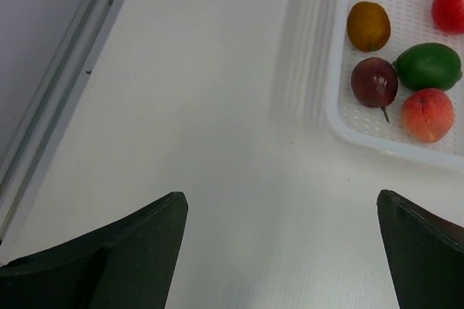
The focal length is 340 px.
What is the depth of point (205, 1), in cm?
47.4
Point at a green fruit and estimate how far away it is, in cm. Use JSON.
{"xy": [429, 66], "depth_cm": 42.3}
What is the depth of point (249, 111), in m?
0.436
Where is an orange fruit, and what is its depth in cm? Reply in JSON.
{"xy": [427, 113], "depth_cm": 40.4}
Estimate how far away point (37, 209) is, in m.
0.368
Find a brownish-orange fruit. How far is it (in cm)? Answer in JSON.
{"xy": [369, 26], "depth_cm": 44.2}
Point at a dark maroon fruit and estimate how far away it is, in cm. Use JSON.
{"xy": [373, 82], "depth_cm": 41.2}
